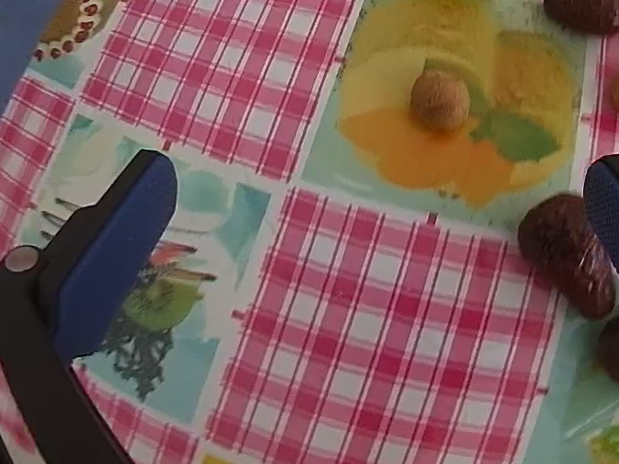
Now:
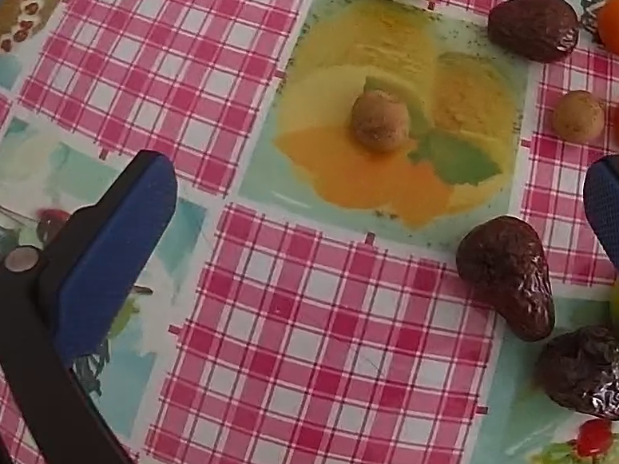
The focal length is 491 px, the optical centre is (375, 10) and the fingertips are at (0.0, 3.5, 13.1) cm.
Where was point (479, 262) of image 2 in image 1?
[539, 240]
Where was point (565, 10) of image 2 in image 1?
out of view
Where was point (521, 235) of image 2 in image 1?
[581, 212]
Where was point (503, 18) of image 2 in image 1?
out of view
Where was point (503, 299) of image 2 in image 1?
[564, 278]
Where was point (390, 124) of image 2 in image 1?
[450, 104]
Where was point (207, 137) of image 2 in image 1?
[269, 124]
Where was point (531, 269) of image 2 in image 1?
[591, 246]
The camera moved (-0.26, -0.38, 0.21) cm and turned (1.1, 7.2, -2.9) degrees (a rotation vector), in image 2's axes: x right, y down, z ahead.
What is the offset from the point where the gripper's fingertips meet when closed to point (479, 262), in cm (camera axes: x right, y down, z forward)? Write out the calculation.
In image 1: (539, 240)
Lens distortion: too large to triangulate
Estimated depth ≈ 16.2 cm
Right of the camera ≈ 3.8 cm
Down from the camera ≈ 9.3 cm
From the fingertips = (right, down, depth) - fingertips = (3.8, 9.3, 16.2) - (0.0, 3.5, 13.1) = (3.8, 5.8, 3.1) cm
Would closing now pinch that exact spot? no
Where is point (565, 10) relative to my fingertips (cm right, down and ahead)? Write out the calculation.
In image 1: out of view, so can't triangulate
Estimated depth ≈ 22.1 cm
Right of the camera ≈ 9.0 cm
Down from the camera ≈ 0.0 cm
From the fingertips = (right, down, depth) - fingertips = (9.0, 0.0, 22.1) - (0.0, 3.5, 13.1) = (9.0, -3.5, 9.0) cm
Would closing now pinch that exact spot? no
